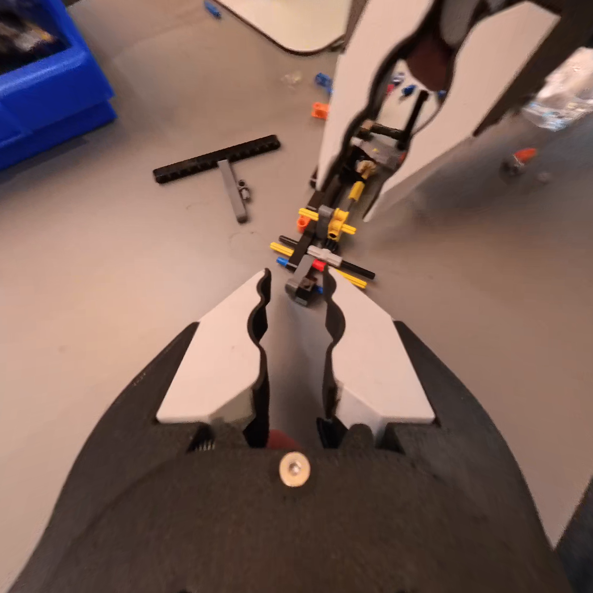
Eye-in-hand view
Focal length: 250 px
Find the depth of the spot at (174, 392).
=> 6.8 centimeters
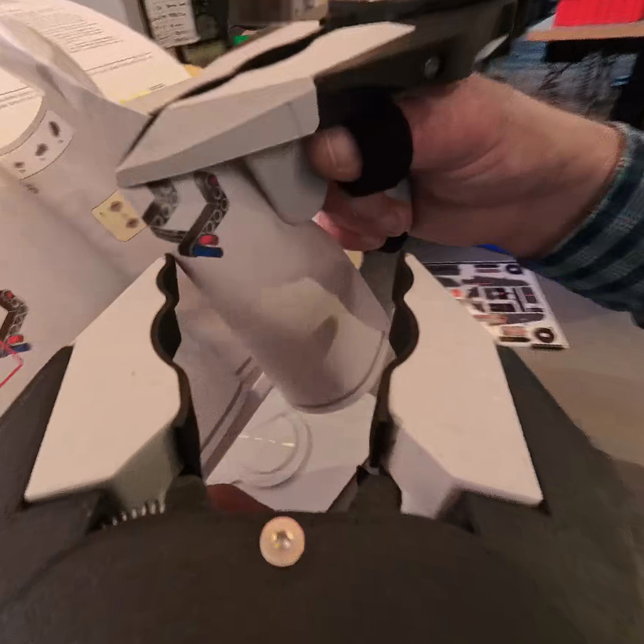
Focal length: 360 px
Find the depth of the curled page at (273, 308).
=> 14.3 centimeters
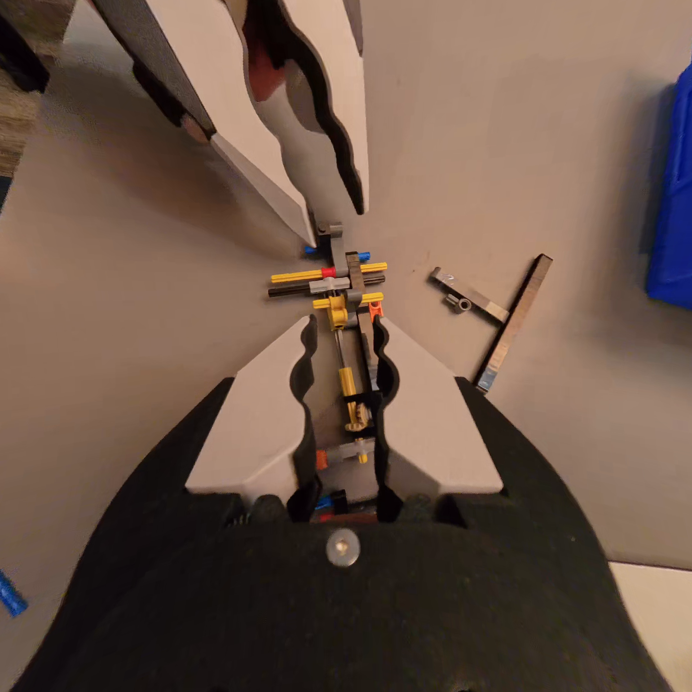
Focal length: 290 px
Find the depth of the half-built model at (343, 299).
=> 15.9 centimeters
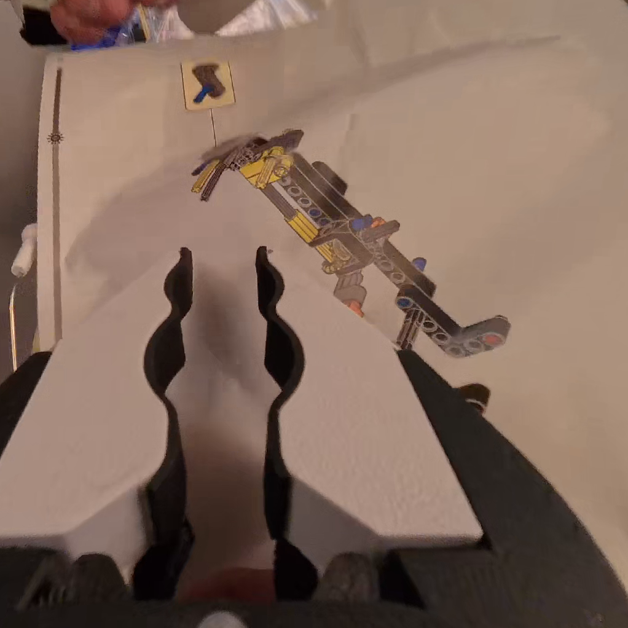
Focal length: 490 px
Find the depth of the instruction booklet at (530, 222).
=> 14.8 centimeters
